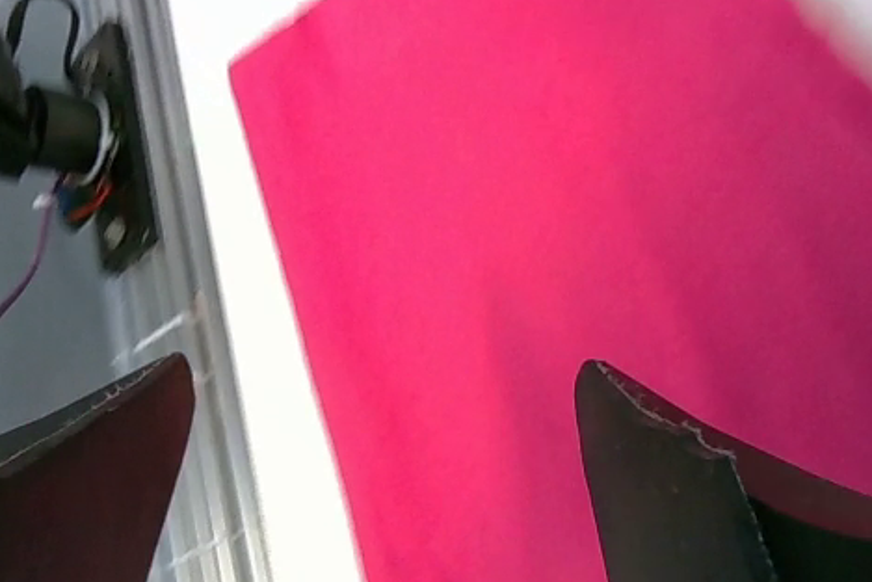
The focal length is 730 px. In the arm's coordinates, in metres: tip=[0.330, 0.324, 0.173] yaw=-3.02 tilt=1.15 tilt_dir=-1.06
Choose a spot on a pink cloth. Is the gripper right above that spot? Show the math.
Pink cloth: at (554, 136)
Going straight down, the gripper lands at: (651, 381)
Offset right in the picture ~ -0.032 m
Offset up in the picture ~ 0.094 m
Picture right, in the arm's axes = (cos(yaw), sin(yaw)) = (cos(-3.02), sin(-3.02)) = (-0.993, -0.121)
Picture up, in the arm's axes = (-sin(yaw), cos(yaw)) = (0.121, -0.993)
Move = offset right * picture right + offset up * picture up = -0.032 * (-0.993, -0.121) + 0.094 * (0.121, -0.993) = (0.043, -0.089) m
Target = tip + move = (0.330, 0.324) + (0.043, -0.089) = (0.373, 0.235) m
Distance to move = sqrt(0.043**2 + (-0.089)**2) = 0.099 m
Lined up (within 0.02 m)? 0.099 >= 0.02, so no
